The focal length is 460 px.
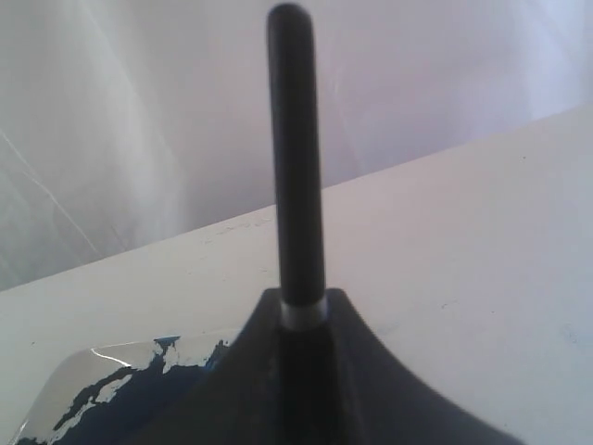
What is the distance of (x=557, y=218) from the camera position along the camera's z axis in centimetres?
42.3

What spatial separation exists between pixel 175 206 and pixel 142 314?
21.9 cm

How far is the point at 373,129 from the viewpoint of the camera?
636 mm

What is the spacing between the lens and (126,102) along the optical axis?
61.8 centimetres

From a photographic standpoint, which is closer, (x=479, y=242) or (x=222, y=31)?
(x=479, y=242)

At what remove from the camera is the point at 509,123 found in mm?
633

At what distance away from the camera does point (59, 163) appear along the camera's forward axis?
2.235ft

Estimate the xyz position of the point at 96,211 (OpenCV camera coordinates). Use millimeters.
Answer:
(-313, 15, 724)

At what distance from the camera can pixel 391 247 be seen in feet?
1.538

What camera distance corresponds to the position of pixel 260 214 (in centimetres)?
61.8

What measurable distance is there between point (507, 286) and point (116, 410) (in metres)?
0.352

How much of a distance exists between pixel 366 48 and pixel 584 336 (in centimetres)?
40.1

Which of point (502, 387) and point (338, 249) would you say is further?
point (338, 249)

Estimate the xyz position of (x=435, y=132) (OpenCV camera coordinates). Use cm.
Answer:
(19.4, -9.8, 63.8)

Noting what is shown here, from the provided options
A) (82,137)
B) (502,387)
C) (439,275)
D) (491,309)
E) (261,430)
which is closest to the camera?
(261,430)

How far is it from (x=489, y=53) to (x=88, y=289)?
0.604 metres

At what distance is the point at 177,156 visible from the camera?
65.5 cm

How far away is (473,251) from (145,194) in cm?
48.3

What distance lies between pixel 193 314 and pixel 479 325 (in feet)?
0.937

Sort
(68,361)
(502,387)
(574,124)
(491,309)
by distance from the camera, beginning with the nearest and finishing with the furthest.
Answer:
1. (502,387)
2. (491,309)
3. (68,361)
4. (574,124)

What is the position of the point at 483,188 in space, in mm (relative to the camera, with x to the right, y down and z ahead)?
(204, -15, 498)

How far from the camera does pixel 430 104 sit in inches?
24.26

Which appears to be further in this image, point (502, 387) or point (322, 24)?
point (322, 24)
